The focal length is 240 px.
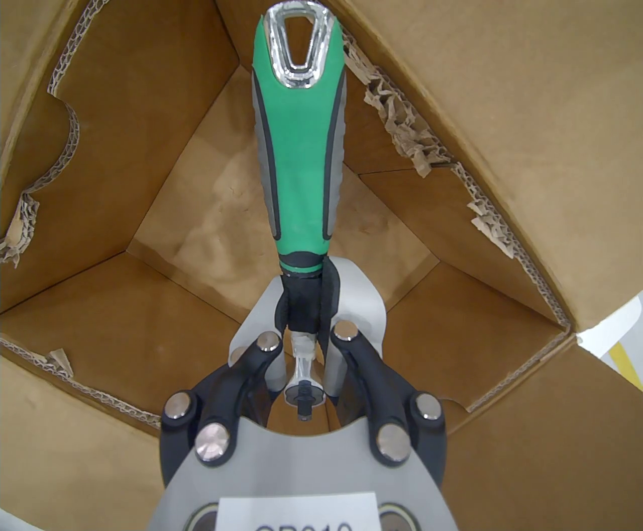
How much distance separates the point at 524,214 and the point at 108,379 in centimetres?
25.6

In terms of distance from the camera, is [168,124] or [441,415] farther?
[168,124]

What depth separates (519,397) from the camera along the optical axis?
0.526ft

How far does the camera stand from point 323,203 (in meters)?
0.086

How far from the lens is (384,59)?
0.085 m

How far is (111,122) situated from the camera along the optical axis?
12.0 centimetres

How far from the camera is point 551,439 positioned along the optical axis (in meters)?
0.137

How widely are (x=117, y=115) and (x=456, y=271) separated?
1.003 feet

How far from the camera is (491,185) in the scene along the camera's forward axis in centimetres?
10.2

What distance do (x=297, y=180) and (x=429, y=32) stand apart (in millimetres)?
72

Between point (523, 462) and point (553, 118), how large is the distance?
19.4cm

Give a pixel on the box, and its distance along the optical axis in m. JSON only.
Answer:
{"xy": [125, 150], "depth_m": 0.146}

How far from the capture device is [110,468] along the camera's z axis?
0.470ft

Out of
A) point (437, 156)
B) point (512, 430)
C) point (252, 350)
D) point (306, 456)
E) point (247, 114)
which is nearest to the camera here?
point (306, 456)

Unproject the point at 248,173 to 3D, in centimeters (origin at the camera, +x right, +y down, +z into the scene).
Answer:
(-6.5, -9.0, 23.4)

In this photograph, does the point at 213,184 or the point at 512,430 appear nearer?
the point at 512,430

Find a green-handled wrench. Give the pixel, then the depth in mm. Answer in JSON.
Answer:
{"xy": [299, 150], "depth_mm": 76}

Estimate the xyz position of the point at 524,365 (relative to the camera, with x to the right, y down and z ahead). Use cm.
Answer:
(14.8, 6.9, 16.2)

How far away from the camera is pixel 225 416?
2.43 inches
